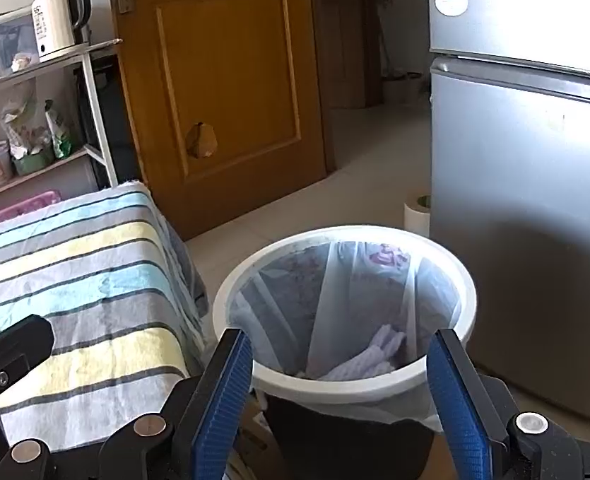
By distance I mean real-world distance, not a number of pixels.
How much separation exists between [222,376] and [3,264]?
47.3 centimetres

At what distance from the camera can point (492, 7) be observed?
517mm

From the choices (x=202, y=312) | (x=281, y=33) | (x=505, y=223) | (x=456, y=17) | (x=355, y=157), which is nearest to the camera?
(x=456, y=17)

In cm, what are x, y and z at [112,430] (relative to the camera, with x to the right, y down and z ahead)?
(-11.2, 11.3, 22.8)

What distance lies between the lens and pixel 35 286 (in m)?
0.380

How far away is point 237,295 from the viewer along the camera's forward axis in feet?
1.414

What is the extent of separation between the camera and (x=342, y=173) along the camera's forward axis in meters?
1.896

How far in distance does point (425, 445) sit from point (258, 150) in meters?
1.314

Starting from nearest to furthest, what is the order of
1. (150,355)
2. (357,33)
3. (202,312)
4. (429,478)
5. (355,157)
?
(150,355), (429,478), (202,312), (355,157), (357,33)

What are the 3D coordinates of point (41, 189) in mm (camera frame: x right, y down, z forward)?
(-884, -167, 1319)

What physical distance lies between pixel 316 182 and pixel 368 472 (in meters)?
1.503

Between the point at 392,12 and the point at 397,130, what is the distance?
1.288 metres

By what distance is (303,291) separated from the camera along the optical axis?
50.6 centimetres

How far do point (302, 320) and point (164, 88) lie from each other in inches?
41.10

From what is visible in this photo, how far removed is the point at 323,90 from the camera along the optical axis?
1.725 m

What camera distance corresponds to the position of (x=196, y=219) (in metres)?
1.503

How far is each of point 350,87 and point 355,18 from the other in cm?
49.6

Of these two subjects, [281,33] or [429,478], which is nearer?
[429,478]

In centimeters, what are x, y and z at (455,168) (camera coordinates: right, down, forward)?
(26.6, -11.9, 68.6)

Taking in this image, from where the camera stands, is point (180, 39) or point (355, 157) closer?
point (180, 39)

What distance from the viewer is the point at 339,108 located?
2.950 meters

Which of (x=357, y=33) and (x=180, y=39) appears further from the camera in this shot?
(x=357, y=33)

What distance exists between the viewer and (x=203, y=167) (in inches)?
57.65
